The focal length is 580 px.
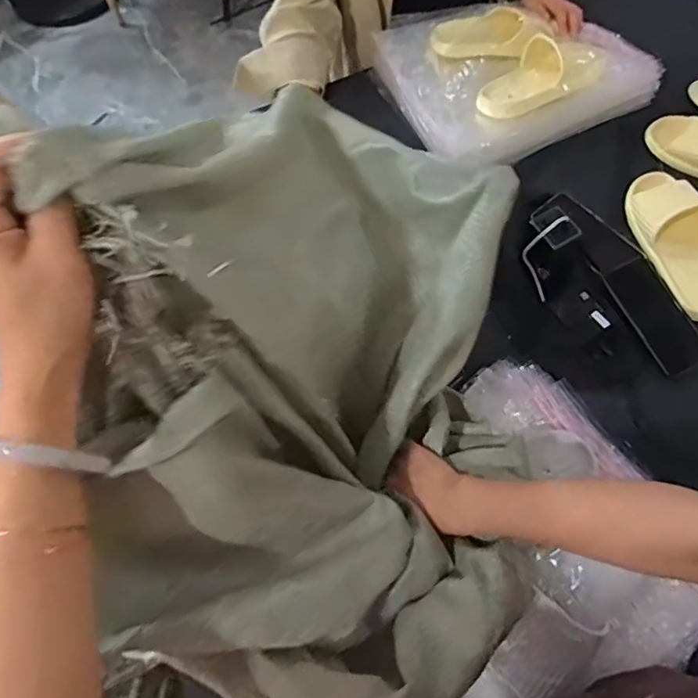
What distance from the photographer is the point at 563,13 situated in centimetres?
93.4

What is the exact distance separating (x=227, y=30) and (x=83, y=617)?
2.43 m

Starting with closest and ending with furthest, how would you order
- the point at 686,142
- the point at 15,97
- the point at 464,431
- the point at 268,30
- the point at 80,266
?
the point at 80,266, the point at 464,431, the point at 686,142, the point at 268,30, the point at 15,97

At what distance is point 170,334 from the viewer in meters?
0.36

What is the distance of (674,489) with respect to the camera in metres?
0.41

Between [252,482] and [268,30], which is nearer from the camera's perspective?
[252,482]

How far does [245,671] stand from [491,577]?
0.648ft

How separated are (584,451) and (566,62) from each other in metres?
0.60

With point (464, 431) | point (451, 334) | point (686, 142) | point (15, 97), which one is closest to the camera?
point (451, 334)

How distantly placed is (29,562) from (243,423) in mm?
138

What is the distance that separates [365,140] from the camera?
0.58m

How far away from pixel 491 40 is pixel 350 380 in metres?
0.67

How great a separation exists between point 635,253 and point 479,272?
1.269ft

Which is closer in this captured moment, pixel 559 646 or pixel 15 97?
pixel 559 646

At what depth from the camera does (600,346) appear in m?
0.73

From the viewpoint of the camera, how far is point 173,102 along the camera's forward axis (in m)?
2.24

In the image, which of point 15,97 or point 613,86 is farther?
point 15,97

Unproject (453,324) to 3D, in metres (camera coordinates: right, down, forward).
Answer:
(0.097, -0.023, 0.516)

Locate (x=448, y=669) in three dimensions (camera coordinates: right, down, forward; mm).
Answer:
(76, 233, 443)

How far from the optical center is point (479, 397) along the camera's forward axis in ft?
2.37

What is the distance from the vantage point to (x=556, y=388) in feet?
2.33

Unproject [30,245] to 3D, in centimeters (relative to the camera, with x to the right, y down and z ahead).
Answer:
(-15.2, -5.2, 29.9)

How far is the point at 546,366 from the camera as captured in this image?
2.461 feet
